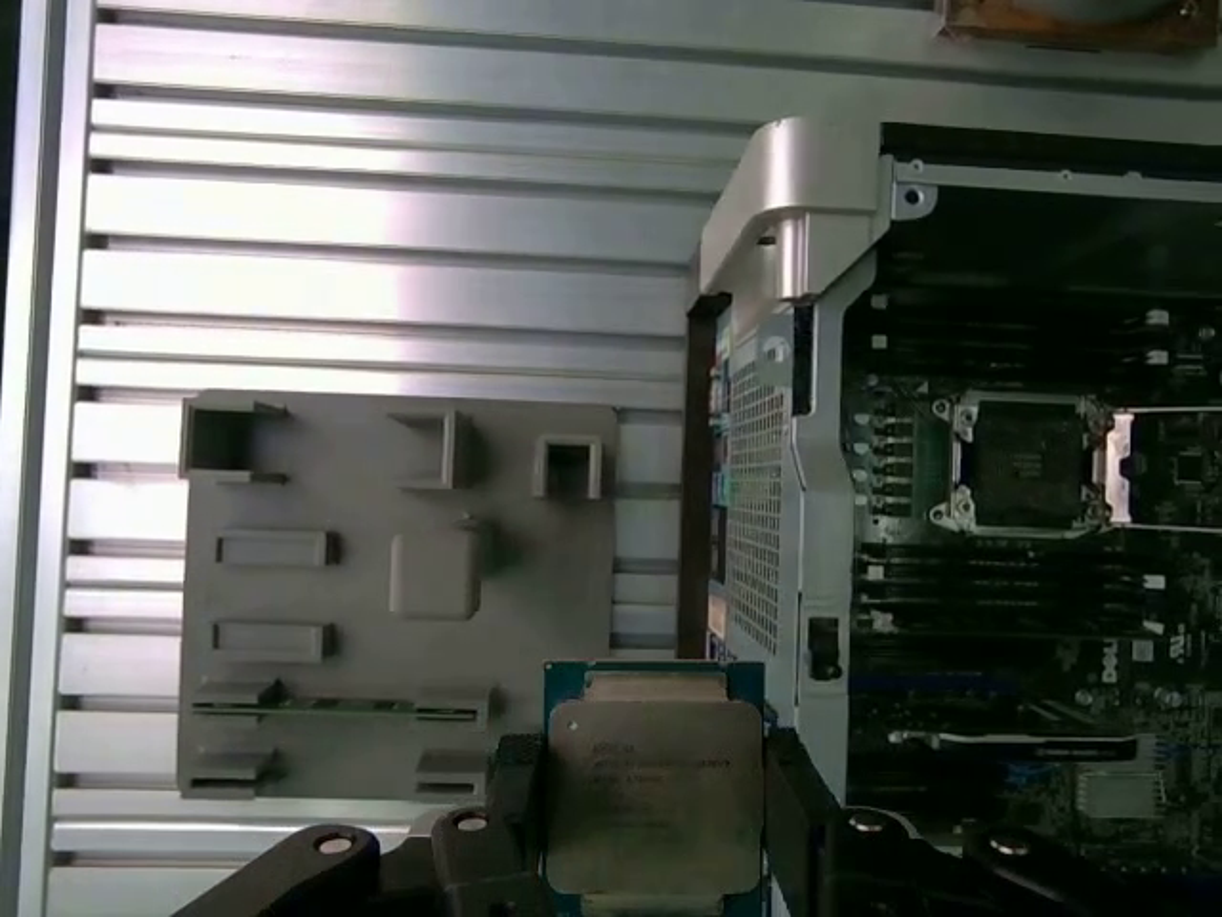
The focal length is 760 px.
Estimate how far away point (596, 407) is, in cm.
39.9
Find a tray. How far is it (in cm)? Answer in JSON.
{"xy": [401, 572], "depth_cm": 25.3}
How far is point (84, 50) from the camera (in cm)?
39.4
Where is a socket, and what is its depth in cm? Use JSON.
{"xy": [1032, 463], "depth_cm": 39.3}
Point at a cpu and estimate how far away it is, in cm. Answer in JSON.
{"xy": [650, 793], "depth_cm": 14.8}
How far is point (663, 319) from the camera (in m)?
0.408
